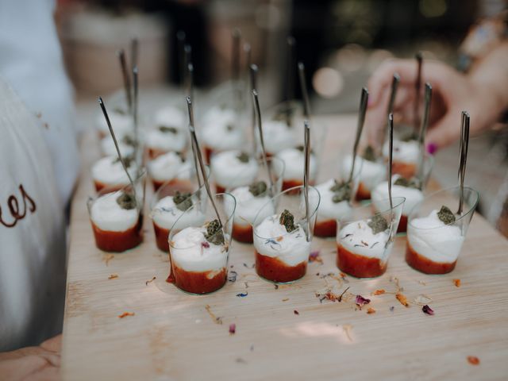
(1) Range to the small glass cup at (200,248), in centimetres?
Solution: about 43.5 centimetres
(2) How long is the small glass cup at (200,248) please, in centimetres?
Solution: about 6.4 centimetres
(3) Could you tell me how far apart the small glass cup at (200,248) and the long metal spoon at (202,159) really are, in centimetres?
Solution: about 5.6 centimetres
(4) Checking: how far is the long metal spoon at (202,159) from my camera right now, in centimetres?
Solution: about 43.1 centimetres
